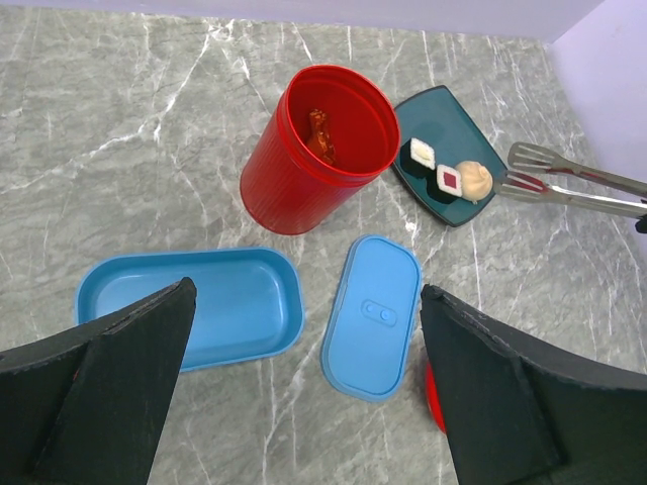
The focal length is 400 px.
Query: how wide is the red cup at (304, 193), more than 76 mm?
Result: Yes
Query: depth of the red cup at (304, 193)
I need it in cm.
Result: Somewhere near 34.6 cm.
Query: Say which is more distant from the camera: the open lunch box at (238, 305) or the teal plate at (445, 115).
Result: It would be the teal plate.
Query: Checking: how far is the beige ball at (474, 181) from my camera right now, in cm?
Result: Looks like 53.4 cm.
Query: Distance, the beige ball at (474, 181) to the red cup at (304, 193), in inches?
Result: They're about 11.5 in apart.
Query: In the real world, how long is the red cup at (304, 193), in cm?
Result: I'd guess 18.0 cm.
